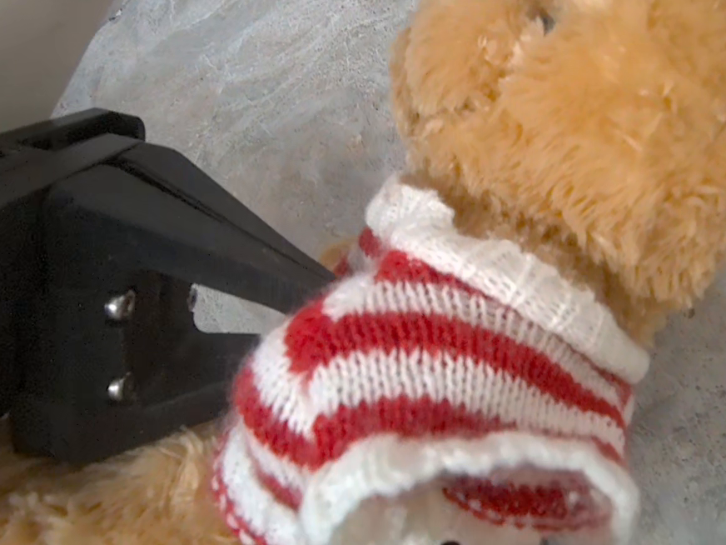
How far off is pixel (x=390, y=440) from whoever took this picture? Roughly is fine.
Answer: The depth is 10 centimetres.
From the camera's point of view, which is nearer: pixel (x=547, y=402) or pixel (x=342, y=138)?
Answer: That's pixel (x=547, y=402).
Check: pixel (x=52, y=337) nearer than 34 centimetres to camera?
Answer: Yes.
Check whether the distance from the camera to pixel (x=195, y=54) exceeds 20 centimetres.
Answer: Yes.
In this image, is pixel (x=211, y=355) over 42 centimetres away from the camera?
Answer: No.
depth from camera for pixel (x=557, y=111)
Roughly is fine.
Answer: Roughly 12 centimetres.
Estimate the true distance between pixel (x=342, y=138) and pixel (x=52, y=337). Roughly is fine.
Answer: The distance is about 19 centimetres.
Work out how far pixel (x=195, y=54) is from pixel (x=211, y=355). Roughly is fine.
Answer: It's about 31 centimetres.
